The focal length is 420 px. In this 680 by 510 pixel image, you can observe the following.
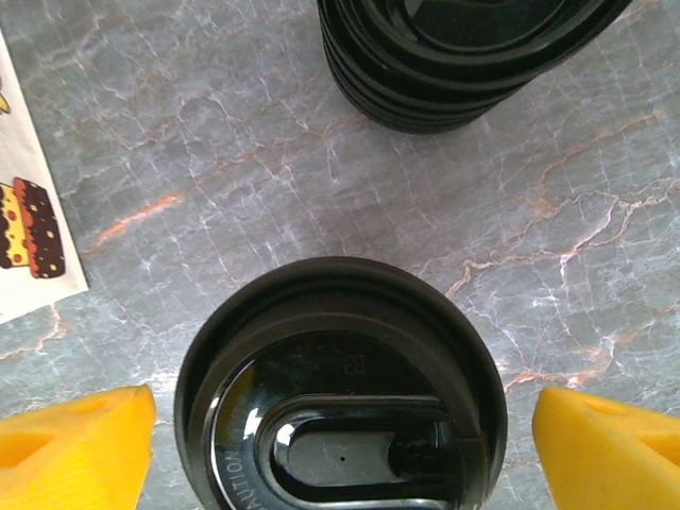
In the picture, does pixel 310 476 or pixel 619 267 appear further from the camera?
pixel 619 267

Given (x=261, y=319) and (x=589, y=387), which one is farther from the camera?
(x=589, y=387)

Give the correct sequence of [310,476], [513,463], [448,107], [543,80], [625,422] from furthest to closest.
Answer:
[513,463], [543,80], [448,107], [310,476], [625,422]

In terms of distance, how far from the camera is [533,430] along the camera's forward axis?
0.10m

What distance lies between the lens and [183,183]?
0.22m

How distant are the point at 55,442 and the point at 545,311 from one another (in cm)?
20.9

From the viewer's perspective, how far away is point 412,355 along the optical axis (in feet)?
0.30

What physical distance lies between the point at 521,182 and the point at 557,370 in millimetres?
99

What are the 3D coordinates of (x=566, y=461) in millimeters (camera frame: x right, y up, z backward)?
(44, -42, -81)

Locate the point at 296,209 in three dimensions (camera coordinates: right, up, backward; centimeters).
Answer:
(-2.4, 2.1, -21.4)

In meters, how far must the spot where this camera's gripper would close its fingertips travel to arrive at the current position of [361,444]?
0.01

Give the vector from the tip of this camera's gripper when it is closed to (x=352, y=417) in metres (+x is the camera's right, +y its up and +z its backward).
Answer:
(0.001, -0.003, -0.002)

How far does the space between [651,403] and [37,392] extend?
0.34 metres

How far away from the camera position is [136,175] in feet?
0.71

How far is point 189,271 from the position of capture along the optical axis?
8.70 inches

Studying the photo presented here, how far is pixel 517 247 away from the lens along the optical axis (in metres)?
0.21

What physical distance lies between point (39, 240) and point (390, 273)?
0.604 ft

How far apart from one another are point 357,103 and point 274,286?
104 millimetres

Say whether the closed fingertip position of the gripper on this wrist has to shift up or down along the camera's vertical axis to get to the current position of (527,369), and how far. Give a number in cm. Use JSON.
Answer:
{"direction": "down", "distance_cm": 2.6}

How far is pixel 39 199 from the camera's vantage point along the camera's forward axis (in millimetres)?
206

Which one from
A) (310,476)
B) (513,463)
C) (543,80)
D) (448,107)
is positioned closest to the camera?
(310,476)

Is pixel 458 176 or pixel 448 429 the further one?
pixel 458 176

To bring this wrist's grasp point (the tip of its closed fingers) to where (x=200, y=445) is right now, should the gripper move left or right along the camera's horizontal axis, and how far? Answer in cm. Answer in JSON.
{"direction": "left", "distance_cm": 3.5}

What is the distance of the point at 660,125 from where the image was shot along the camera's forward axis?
19.8 cm

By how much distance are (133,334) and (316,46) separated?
0.18 metres

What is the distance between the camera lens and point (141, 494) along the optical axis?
237 millimetres

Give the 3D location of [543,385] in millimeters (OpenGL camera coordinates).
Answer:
(104, -70, -216)
